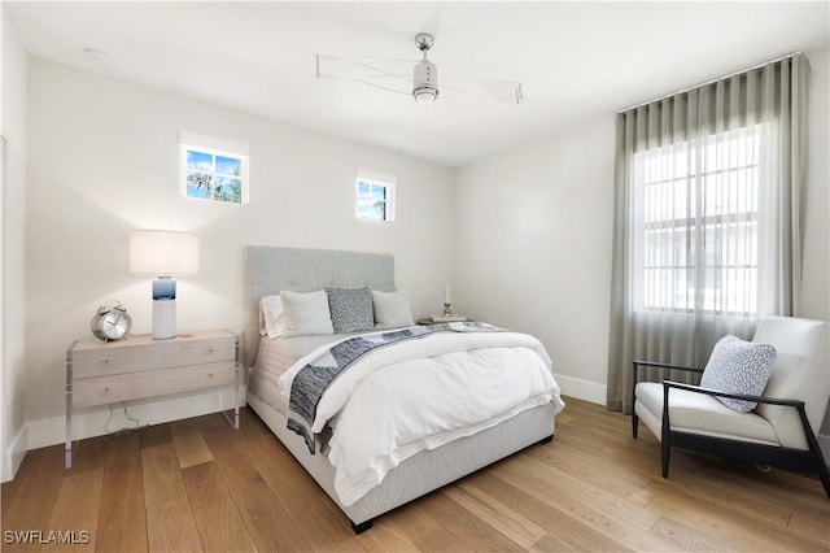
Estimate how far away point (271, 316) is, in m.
3.14
